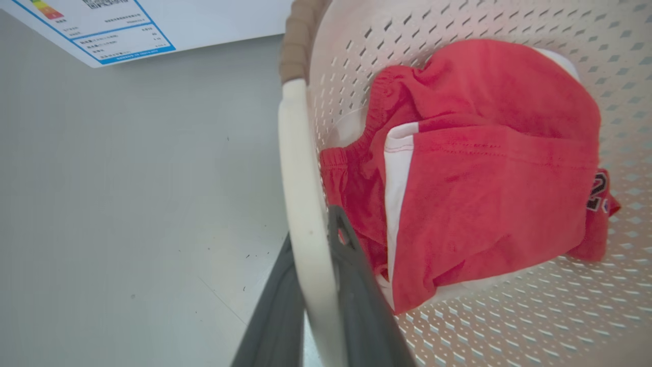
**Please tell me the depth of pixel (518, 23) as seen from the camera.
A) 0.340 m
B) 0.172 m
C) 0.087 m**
B

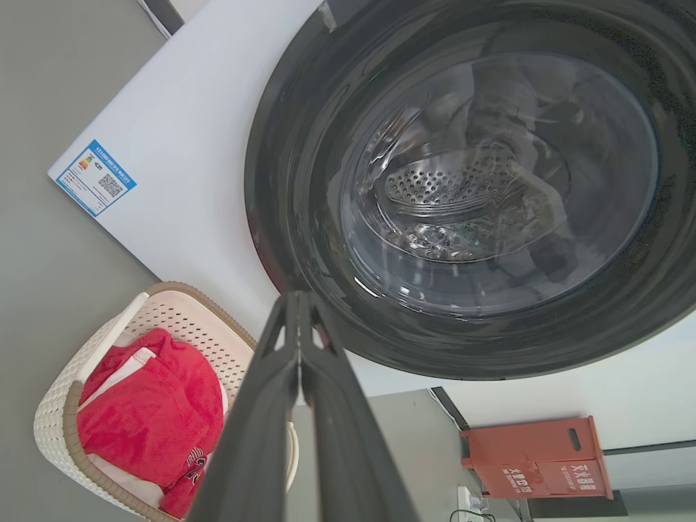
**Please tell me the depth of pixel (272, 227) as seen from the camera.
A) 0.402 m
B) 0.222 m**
A

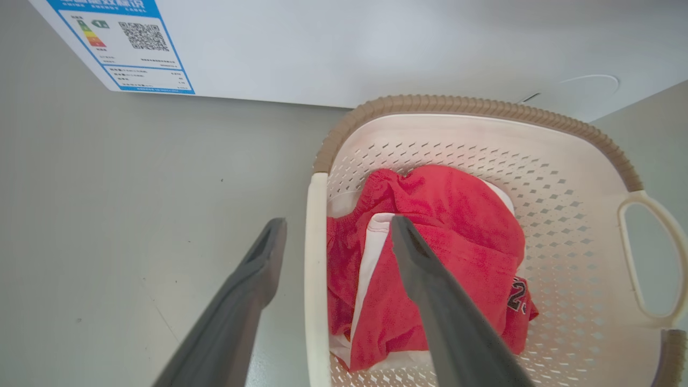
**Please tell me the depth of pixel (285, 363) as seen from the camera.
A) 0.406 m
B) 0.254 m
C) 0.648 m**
B

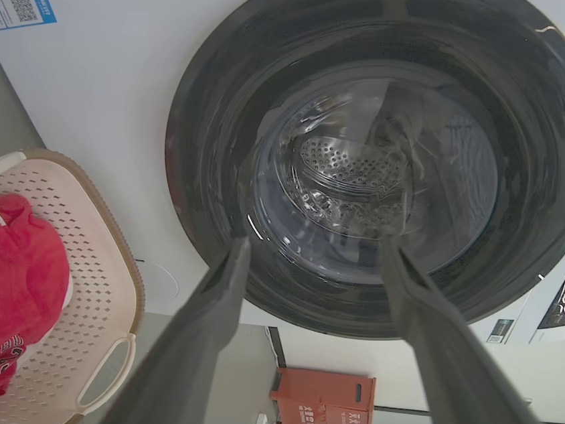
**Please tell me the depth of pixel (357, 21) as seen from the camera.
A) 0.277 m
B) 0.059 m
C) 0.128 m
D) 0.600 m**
A

